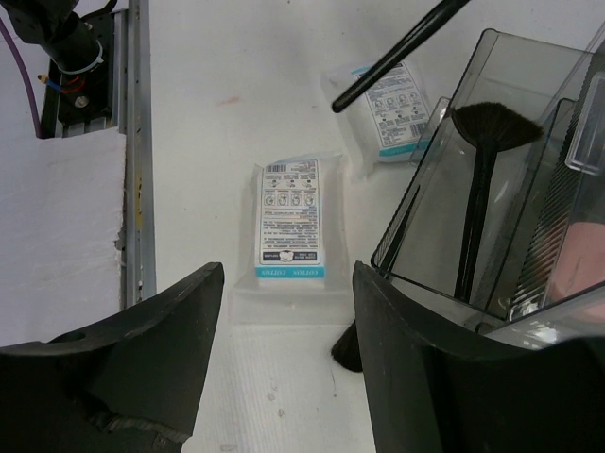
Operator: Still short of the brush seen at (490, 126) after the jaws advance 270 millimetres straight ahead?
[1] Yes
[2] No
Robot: 2
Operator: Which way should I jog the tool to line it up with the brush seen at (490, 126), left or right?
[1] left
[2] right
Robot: 2
